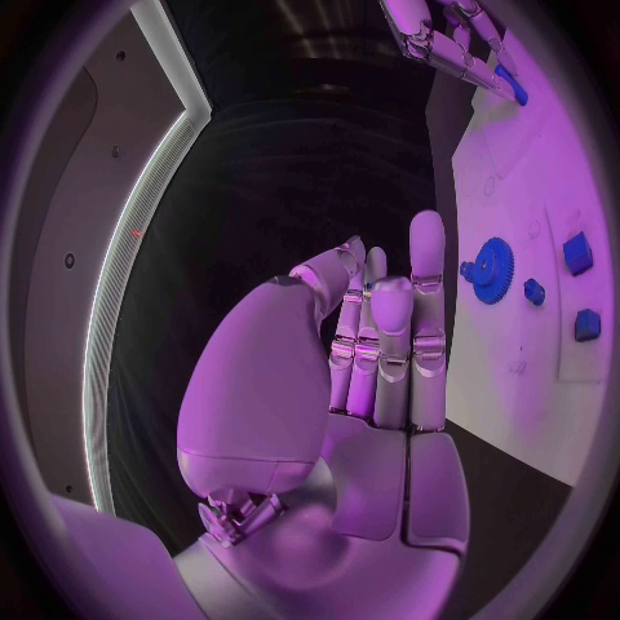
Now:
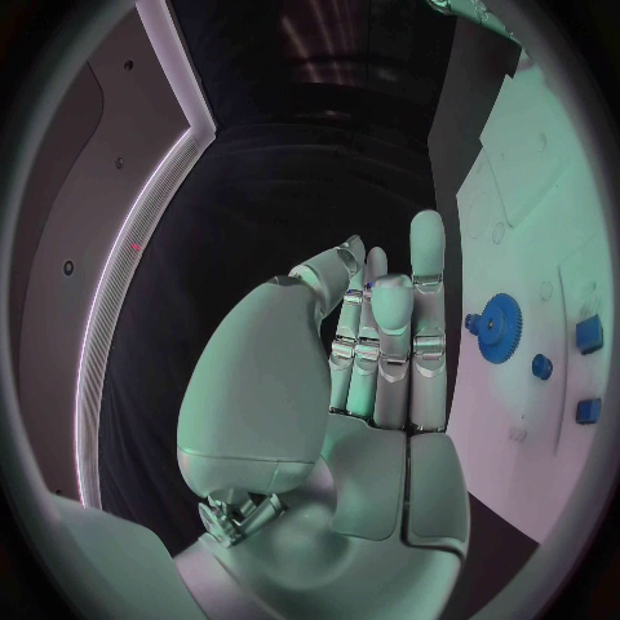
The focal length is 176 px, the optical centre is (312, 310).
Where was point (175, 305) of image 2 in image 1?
[177, 284]
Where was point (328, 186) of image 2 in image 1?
[327, 158]
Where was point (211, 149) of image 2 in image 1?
[207, 129]
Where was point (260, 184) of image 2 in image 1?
[258, 159]
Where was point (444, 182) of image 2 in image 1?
[440, 150]
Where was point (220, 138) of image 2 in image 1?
[216, 118]
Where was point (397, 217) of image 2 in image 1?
[395, 188]
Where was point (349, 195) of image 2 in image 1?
[347, 166]
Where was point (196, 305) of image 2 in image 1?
[199, 282]
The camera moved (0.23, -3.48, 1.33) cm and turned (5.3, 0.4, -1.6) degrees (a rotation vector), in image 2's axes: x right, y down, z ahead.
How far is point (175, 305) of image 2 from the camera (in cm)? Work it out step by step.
Match in image 1: (177, 284)
Lens distortion: too large to triangulate
Depth by eye ≈ 72.2 cm
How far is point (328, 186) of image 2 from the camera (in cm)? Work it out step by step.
Match in image 1: (327, 158)
Lens distortion: too large to triangulate
Depth by eye ≈ 71.1 cm
